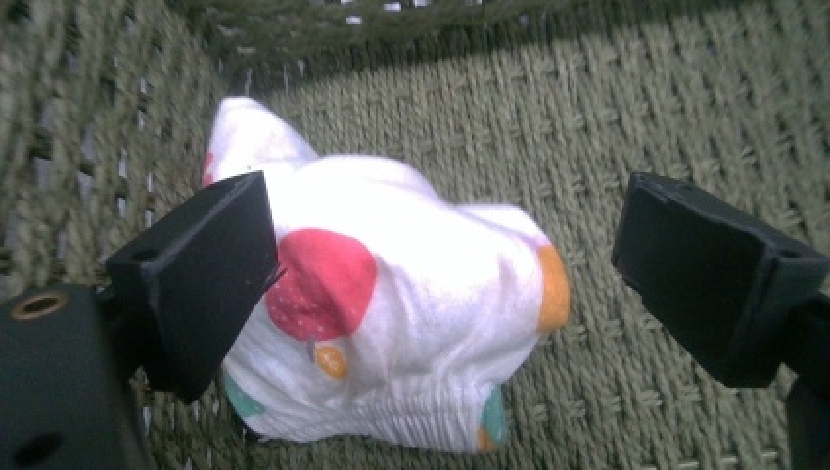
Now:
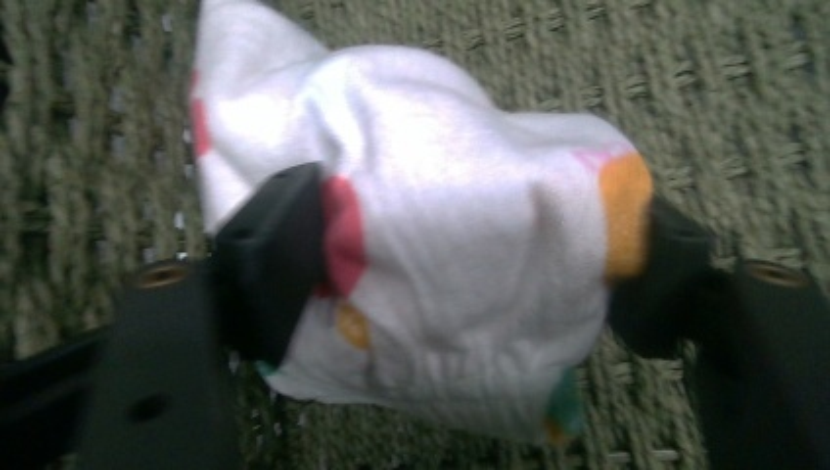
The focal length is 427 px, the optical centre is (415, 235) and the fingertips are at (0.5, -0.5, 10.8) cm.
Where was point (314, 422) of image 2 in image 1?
[279, 467]
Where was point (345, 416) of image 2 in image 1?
[308, 459]
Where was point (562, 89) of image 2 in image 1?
[493, 189]
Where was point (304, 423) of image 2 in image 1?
[271, 469]
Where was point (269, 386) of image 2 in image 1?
[245, 428]
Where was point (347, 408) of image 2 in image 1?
[311, 450]
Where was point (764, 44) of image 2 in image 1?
[628, 167]
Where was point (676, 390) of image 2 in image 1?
[580, 425]
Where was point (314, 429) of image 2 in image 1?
out of view
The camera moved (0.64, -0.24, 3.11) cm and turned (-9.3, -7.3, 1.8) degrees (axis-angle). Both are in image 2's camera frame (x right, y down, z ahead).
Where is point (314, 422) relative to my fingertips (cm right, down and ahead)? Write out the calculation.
In image 1: (279, 467)
Lens distortion: small
With the camera's turn undone = (279, 467) rotated by (9.3, 7.3, -1.8) degrees = (350, 381)
Parallax in y = 381 - 422 = -41 px
Pixels from centre = 381 - 235 = 146 px
Depth = (focal length · move down - pixels from centre · move ahead) / parallax = (427 · (-0.24) - 146 · 3.11) / (-41) = (-102.48 - 454.06) / (-41) = -556.54 / (-41) = 13.6 cm
Right of the camera = (x - centre x) · depth / focal length = (314 - 415) · 13.6 / 427 = -3.2 cm
Down from the camera = (y - centre y) · depth / focal length = (422 - 235) · 13.6 / 427 = 6.0 cm
From the fingertips = (right, down, depth) - fingertips = (-3.2, 6.0, 13.6) - (0.5, -0.5, 10.8) = (-3.7, 6.5, 2.8) cm
Between the fingers? no
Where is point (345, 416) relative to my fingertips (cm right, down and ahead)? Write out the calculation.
In image 1: (308, 459)
Lens distortion: small
With the camera's turn undone = (308, 459) rotated by (9.3, 7.3, -1.8) degrees = (375, 375)
Parallax in y = 375 - 416 = -41 px
Pixels from centre = 375 - 235 = 140 px
Depth = (focal length · move down - pixels from centre · move ahead) / parallax = (427 · (-0.24) - 140 · 3.11) / (-41) = (-102.48 - 435.4) / (-41) = -537.88 / (-41) = 13.1 cm
Right of the camera = (x - centre x) · depth / focal length = (345 - 415) · 13.1 / 427 = -2.1 cm
Down from the camera = (y - centre y) · depth / focal length = (416 - 235) · 13.1 / 427 = 5.6 cm
From the fingertips = (right, down, depth) - fingertips = (-2.1, 5.6, 13.1) - (0.5, -0.5, 10.8) = (-2.6, 6.1, 2.3) cm
Between the fingers? no
